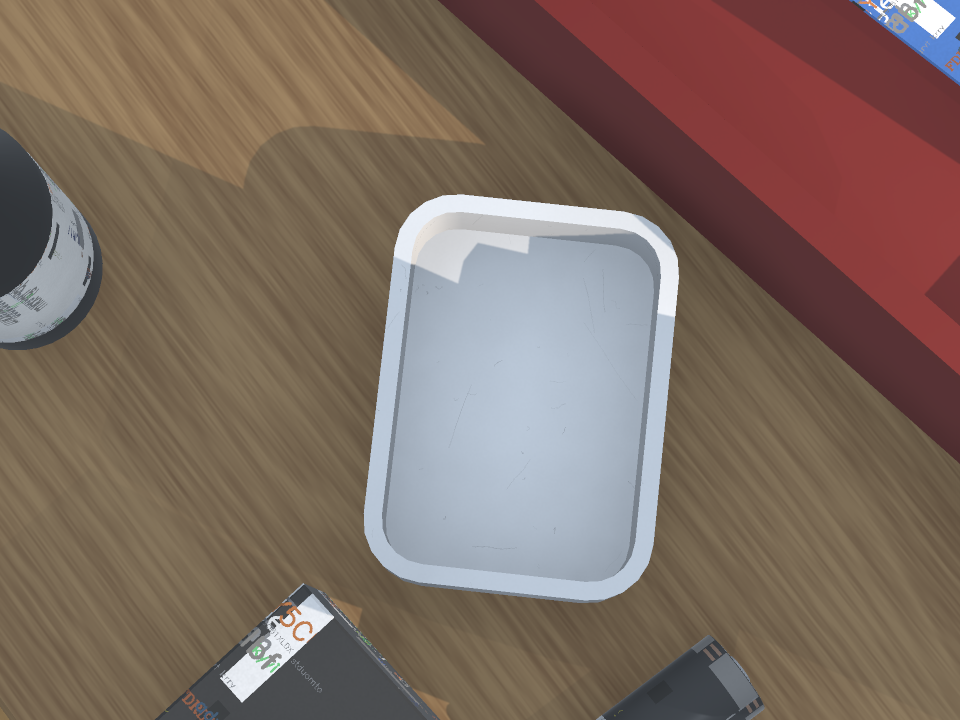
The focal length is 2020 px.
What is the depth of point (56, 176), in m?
0.608
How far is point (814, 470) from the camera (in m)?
0.595
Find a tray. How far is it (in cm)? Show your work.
Position in the image: (522, 399)
Opposite edges: (501, 594), (543, 203)
Apparent size = sqrt((543 - 501)**2 + (594 - 203)**2) = 393 px
Actual size ~ 11.2 cm
Depth = focal length * actual size / apparent size = 2020 * 11.2 / 393 = 57.6 cm
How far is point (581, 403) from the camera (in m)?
0.595
